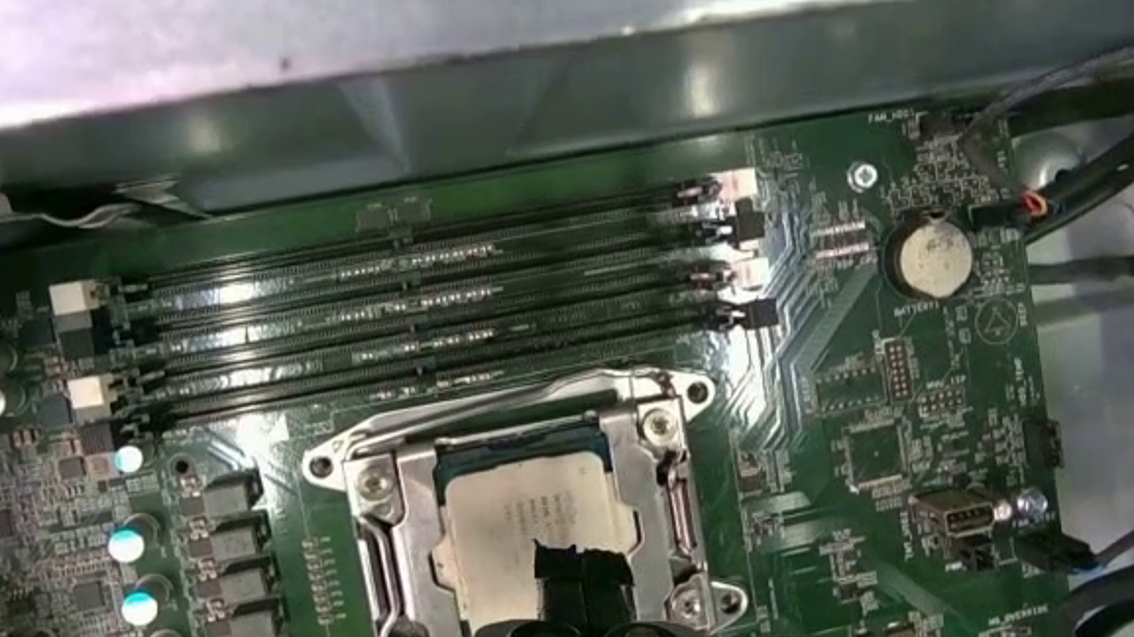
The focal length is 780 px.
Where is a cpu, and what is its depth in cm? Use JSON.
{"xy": [519, 527], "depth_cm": 18.8}
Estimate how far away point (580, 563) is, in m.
0.155
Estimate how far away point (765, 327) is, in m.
0.184
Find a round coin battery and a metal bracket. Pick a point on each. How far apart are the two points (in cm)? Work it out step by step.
Round coin battery: pixel (930, 258), depth ~ 20.0 cm
Metal bracket: pixel (663, 482), depth ~ 19.5 cm
Difference in the image plane ~ 9.0 cm
Depth difference = 20.0 - 19.5 = 0.5 cm
Distance = sqrt(difference in the image plane**2 + depth difference**2) = sqrt(9.0**2 + 0.5**2) = 9.0 cm
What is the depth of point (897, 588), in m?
0.210
